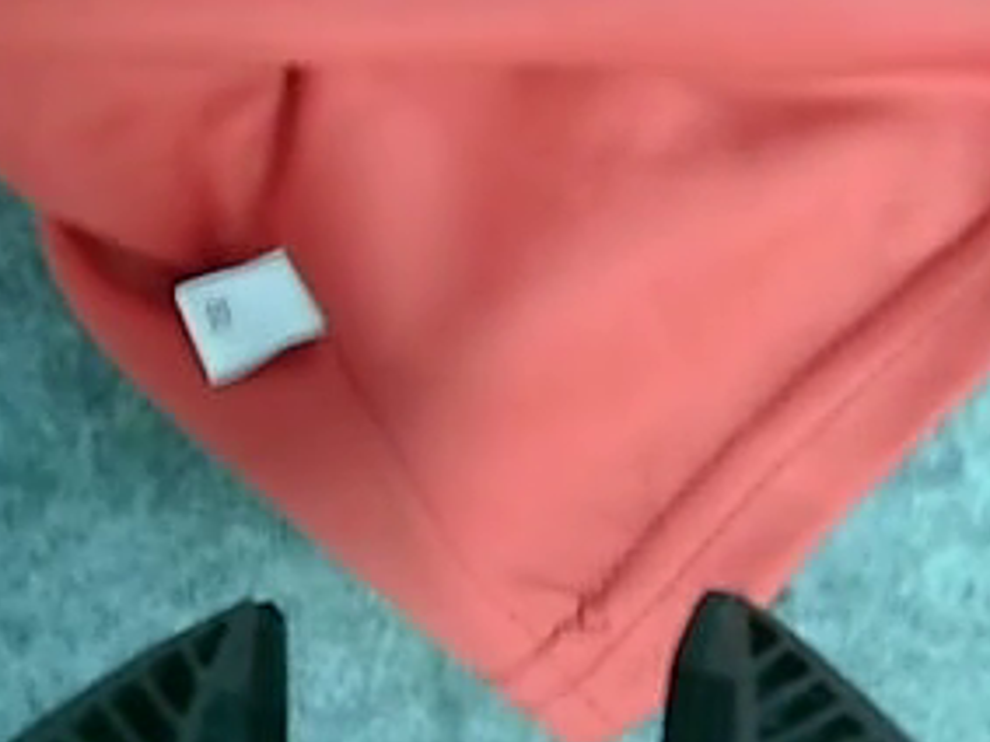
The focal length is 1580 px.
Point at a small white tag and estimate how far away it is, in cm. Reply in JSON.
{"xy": [253, 316], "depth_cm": 19.7}
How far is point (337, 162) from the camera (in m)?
0.195
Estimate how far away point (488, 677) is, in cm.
19.9
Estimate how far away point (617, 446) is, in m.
0.193
